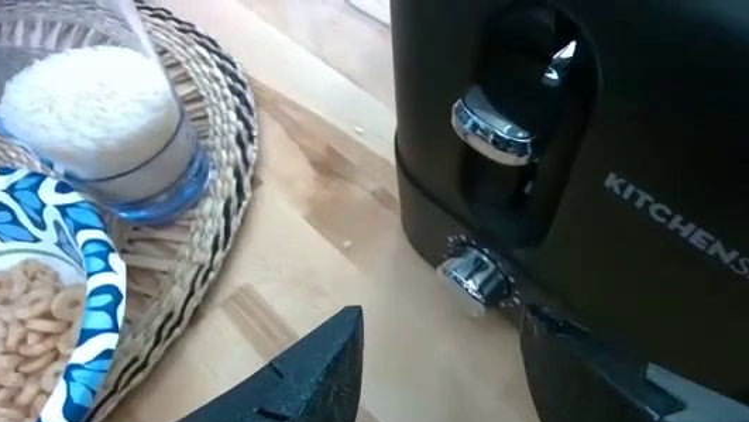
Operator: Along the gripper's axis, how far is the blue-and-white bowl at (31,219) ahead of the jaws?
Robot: ~11.3 centimeters
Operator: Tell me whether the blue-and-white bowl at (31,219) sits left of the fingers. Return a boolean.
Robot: true
